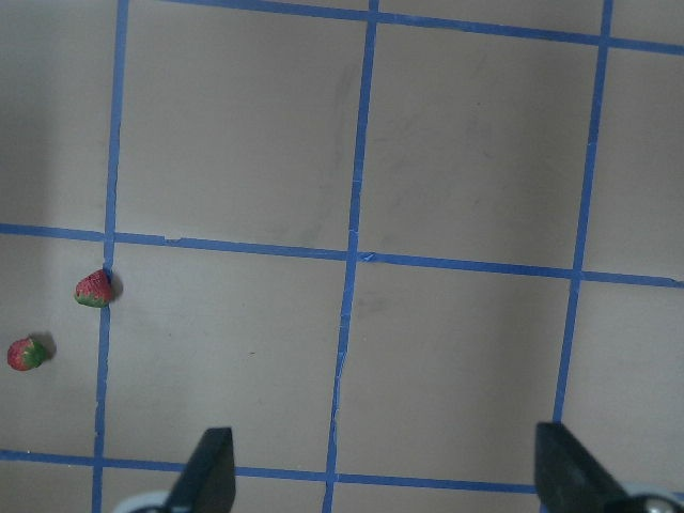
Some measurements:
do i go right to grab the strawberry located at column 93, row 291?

no

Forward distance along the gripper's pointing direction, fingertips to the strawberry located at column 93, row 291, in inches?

12 in along the approach axis.

